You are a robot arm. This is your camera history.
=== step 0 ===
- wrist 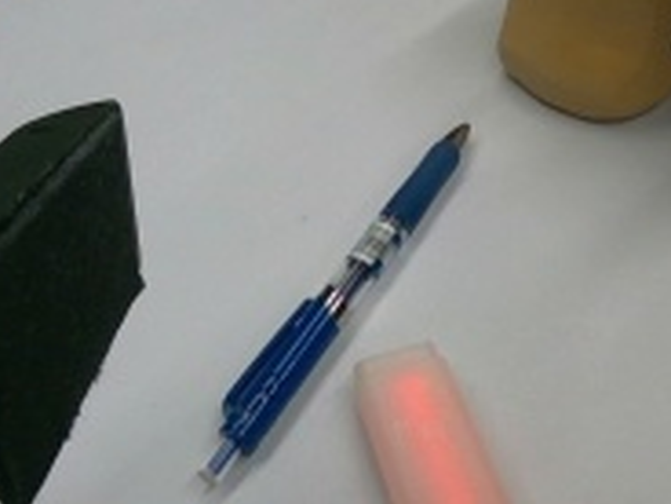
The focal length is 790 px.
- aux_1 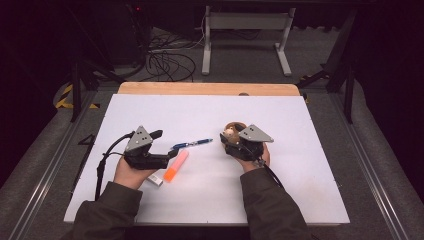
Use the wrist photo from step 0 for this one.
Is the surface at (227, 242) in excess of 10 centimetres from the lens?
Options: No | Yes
Yes

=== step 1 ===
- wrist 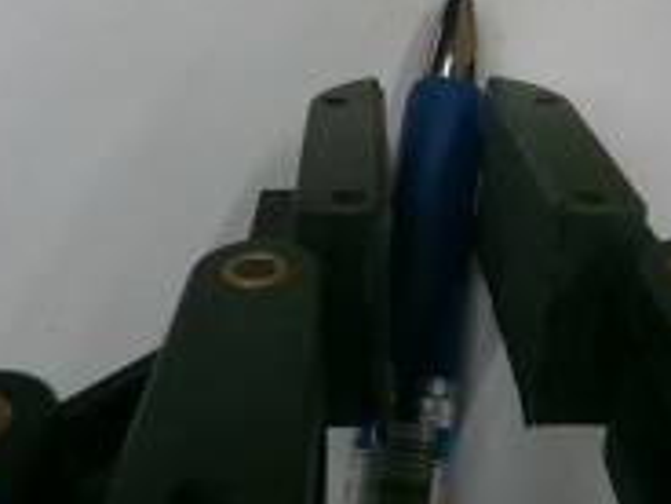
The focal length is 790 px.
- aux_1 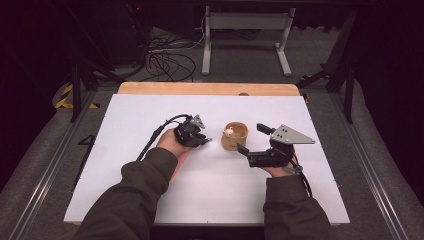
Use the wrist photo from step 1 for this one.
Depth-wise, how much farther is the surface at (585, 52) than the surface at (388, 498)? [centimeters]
2.1 centimetres

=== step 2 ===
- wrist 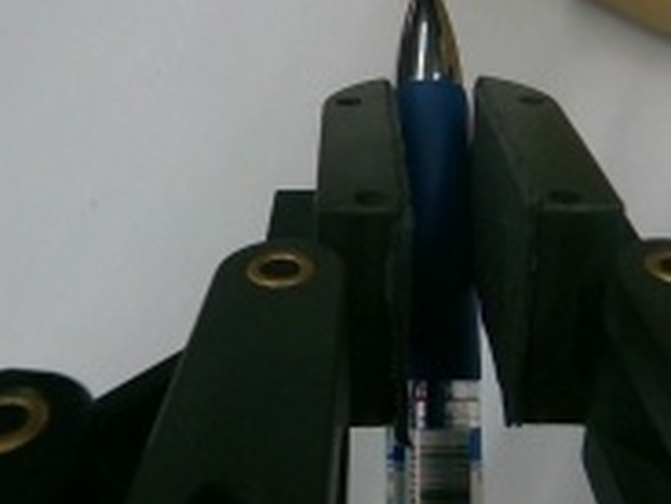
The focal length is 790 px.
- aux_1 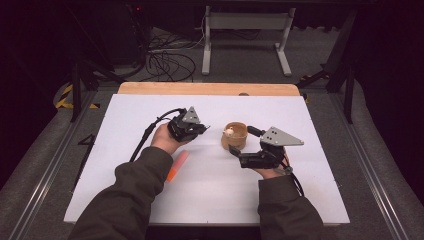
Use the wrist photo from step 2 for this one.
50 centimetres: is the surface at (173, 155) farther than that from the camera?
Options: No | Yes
No

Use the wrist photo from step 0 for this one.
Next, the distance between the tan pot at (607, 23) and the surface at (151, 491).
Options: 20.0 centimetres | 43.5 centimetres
20.0 centimetres

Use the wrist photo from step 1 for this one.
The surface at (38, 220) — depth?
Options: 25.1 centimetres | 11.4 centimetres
11.4 centimetres

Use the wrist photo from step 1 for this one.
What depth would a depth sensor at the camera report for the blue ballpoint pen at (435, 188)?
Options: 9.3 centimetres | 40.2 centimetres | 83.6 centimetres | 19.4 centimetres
9.3 centimetres

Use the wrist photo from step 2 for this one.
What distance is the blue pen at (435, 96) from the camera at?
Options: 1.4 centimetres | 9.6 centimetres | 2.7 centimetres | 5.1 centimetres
9.6 centimetres

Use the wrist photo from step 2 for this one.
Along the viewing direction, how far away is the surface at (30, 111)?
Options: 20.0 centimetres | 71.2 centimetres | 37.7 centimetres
20.0 centimetres

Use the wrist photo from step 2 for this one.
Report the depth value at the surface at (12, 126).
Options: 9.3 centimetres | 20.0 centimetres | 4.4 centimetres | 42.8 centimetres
20.0 centimetres

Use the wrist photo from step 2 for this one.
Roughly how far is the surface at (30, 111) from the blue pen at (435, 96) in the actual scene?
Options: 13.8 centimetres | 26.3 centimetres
13.8 centimetres

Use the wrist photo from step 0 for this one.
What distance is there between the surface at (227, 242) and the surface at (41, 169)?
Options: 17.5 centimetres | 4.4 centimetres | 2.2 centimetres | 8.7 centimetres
17.5 centimetres

